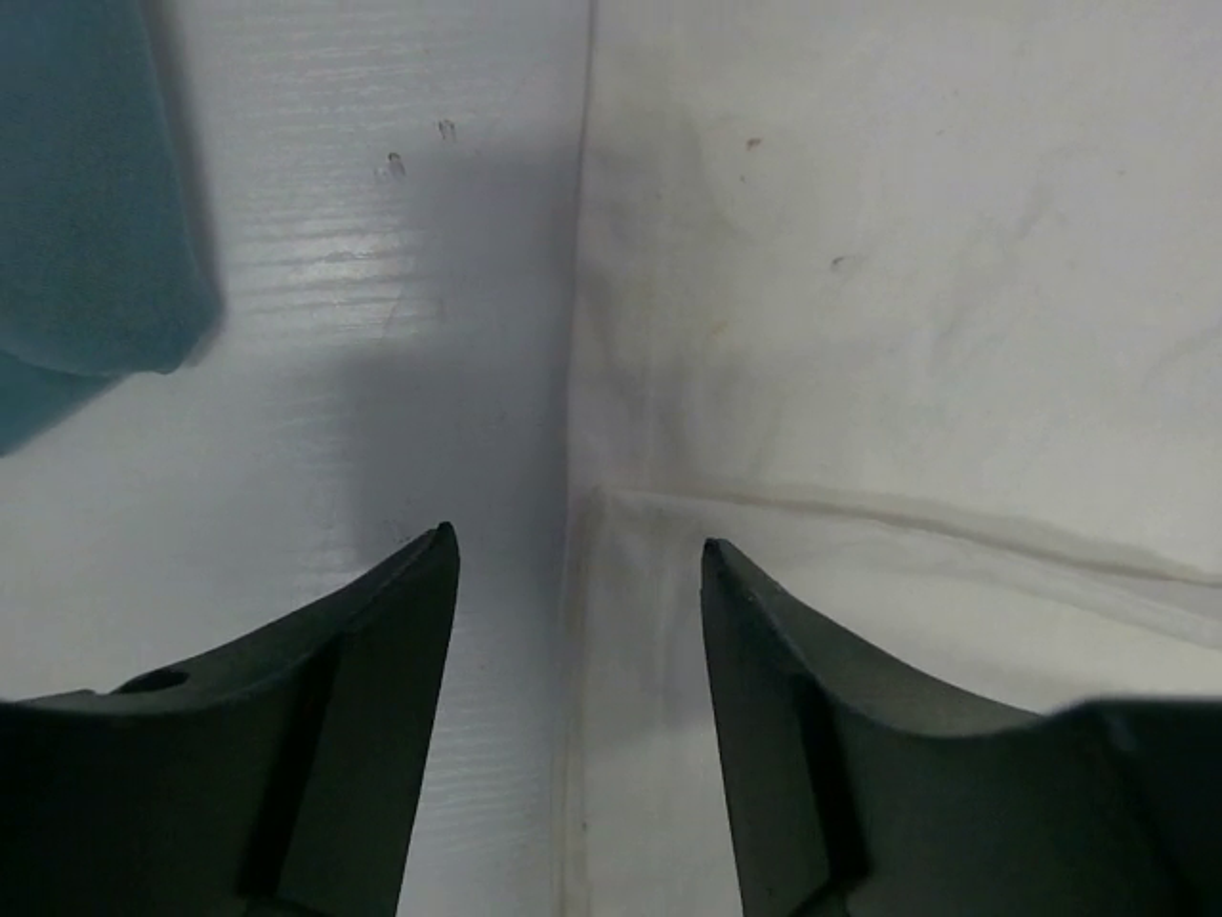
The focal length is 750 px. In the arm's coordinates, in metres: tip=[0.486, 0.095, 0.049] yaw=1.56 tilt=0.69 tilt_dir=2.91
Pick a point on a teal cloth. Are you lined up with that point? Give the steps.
Teal cloth: at (107, 300)
Going straight down, the gripper lands at: (560, 508)
Error right in the picture: about -0.084 m
Error up in the picture: about 0.048 m
Picture right, in the arm's axes = (cos(yaw), sin(yaw)) = (cos(1.56), sin(1.56)) = (0.011, 1.000)
Picture up, in the arm's axes = (-sin(yaw), cos(yaw)) = (-1.000, 0.011)
Move = error right * picture right + error up * picture up = -0.084 * (0.011, 1.000) + 0.048 * (-1.000, 0.011) = (-0.049, -0.083) m
New position = tip + move = (0.486, 0.095) + (-0.049, -0.083) = (0.437, 0.012) m
Distance to move = sqrt((-0.049)^2 + (-0.083)^2) = 0.096 m
Lined up (within 0.02 m)? 0.096 >= 0.02, so no
